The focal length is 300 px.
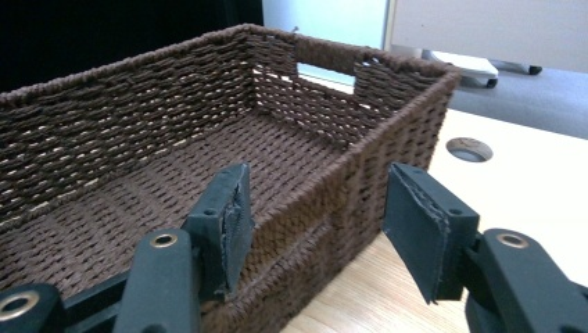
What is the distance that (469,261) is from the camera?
0.061 m

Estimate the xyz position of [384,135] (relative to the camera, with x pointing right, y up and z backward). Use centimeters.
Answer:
(5.4, 1.8, -17.9)

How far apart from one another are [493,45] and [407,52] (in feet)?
1.613

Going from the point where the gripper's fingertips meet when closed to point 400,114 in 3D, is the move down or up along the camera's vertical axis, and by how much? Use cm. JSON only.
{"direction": "up", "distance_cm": 3.9}

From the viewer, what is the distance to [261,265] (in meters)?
0.141

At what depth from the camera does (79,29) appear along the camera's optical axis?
41.86 inches

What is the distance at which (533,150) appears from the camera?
1.117ft

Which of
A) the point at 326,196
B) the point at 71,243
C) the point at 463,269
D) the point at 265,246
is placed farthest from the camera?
the point at 71,243

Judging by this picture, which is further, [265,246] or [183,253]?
[265,246]

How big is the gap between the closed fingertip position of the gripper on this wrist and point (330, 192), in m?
0.050

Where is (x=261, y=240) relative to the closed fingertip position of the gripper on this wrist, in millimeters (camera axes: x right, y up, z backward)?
(-22, -23, -8)

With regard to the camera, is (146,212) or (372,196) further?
(146,212)

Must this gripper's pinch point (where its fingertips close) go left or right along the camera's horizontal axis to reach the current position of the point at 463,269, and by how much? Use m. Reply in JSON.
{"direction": "right", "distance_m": 0.027}

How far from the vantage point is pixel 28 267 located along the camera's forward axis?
0.252 meters

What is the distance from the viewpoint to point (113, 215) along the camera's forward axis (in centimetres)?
28.9

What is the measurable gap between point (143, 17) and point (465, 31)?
4.450 ft

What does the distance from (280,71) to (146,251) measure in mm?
328

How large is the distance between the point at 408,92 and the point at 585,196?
0.652ft

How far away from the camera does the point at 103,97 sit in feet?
0.985

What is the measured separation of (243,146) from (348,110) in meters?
0.130

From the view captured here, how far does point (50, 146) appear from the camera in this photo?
0.286 m

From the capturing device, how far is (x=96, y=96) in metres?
0.296

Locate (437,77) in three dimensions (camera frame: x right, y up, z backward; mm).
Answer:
(119, 73, -247)

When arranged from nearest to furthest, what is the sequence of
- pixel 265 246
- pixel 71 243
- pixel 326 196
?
pixel 265 246 → pixel 326 196 → pixel 71 243

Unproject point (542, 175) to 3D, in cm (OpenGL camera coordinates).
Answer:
(25.8, -1.0, -31.0)

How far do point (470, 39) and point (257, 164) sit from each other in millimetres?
1371
